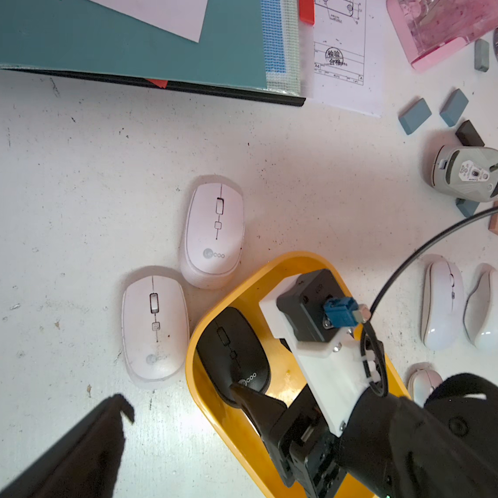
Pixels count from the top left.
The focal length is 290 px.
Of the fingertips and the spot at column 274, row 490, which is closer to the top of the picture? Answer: The fingertips
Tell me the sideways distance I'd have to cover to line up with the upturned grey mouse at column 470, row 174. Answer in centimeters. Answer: Right: 27.3 centimeters
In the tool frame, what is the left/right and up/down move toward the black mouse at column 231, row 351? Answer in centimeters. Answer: Left: 2.3 centimeters / down: 12.5 centimeters
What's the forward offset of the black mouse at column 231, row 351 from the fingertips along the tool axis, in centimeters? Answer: 15.3 centimeters
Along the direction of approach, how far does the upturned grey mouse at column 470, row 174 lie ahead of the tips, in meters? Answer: 0.312 meters
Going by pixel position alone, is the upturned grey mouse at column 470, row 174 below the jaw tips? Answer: No
